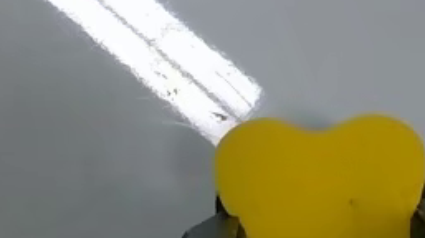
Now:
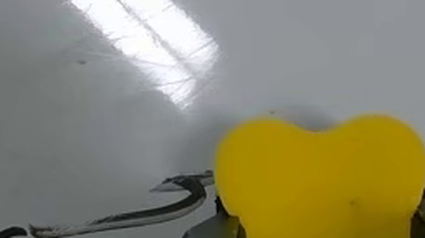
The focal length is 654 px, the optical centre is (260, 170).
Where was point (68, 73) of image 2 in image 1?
out of view
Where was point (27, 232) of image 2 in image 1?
out of view
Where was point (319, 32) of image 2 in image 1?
hidden
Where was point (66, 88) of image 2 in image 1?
out of view
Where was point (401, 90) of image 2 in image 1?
out of view
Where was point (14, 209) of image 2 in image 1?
out of view
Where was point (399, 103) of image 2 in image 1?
out of view
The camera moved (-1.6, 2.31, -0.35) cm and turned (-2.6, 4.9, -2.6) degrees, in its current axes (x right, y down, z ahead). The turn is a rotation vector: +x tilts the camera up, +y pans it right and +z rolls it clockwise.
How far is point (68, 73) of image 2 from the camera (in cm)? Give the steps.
Same point in image 1: out of view, so can't triangulate
Estimated depth ≈ 10.8 cm
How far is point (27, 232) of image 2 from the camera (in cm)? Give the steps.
Same point in image 1: out of view, so can't triangulate
Estimated depth ≈ 10.5 cm
